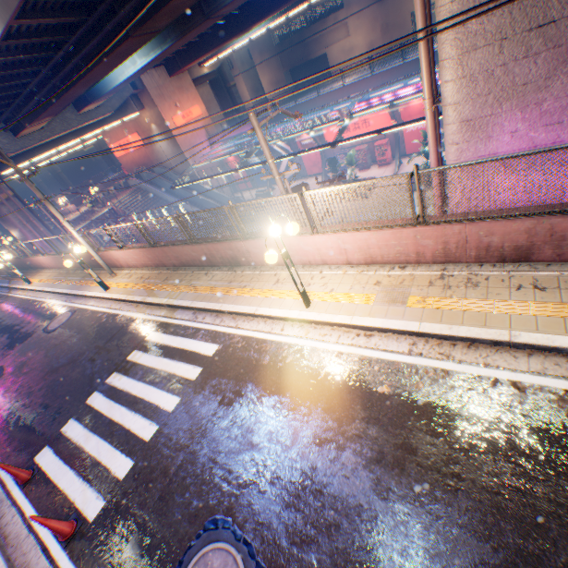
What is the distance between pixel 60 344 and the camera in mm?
11581

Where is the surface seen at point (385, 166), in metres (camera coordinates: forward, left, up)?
(27.42, -9.44, 10.88)

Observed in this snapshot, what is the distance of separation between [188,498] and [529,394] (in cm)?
565

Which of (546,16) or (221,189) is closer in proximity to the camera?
(546,16)

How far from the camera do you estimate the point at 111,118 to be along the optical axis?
28.8m

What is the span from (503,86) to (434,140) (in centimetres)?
157

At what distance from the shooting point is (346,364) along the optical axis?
5.86 meters

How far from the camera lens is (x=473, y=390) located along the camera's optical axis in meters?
4.61

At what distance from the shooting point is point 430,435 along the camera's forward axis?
437 cm

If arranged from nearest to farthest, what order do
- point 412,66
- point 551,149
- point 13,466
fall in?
point 551,149
point 13,466
point 412,66

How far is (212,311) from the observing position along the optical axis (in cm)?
904

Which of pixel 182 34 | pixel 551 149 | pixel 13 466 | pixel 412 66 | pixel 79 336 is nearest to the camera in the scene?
pixel 551 149

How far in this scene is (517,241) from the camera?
555 centimetres

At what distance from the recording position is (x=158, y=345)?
29.2 feet

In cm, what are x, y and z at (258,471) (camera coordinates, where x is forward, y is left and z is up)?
(494, 43, -314)

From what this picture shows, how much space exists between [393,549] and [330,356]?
10.3 ft

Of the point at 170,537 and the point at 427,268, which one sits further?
the point at 427,268

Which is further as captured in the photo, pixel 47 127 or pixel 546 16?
pixel 47 127

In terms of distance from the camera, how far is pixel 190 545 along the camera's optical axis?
4.49m

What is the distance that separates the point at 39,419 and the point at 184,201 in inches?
1097

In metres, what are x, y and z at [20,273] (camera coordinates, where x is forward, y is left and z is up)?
(19.17, 16.95, 0.65)

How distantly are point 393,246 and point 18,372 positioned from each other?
1379cm

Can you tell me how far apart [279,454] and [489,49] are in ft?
26.1
